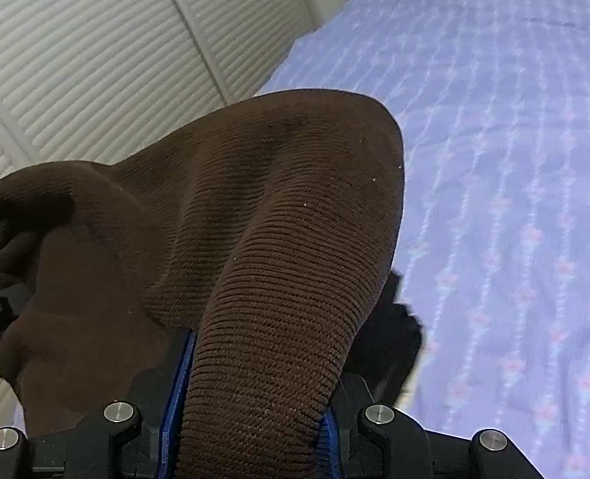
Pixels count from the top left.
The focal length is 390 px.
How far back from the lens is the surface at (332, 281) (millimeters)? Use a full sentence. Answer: Measured from the camera, the surface at (332, 281) is 95 millimeters away.
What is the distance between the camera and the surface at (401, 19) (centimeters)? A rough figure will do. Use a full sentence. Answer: From the viewpoint of this photo, the surface at (401, 19) is 104 centimeters away.
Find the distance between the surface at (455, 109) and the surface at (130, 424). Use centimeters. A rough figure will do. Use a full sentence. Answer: The actual distance between the surface at (455, 109) and the surface at (130, 424) is close to 72 centimeters.
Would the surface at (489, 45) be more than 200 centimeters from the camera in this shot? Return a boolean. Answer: false
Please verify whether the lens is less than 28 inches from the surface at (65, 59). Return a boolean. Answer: false
